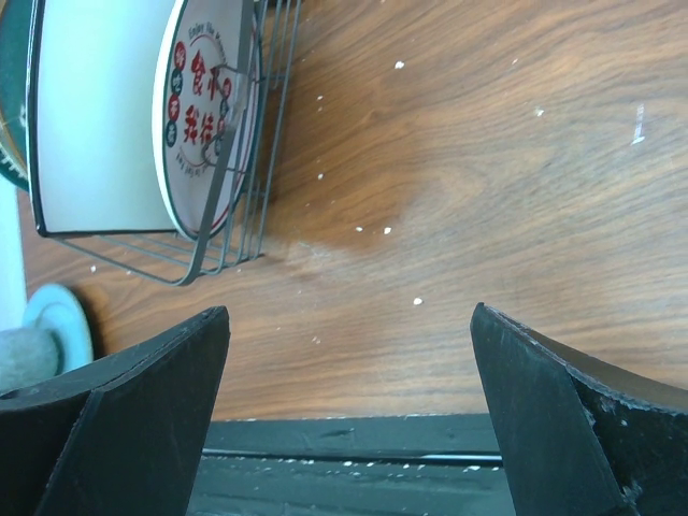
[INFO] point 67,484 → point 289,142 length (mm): 376
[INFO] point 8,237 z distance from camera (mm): 723
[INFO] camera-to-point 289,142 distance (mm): 411
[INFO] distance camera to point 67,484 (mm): 68
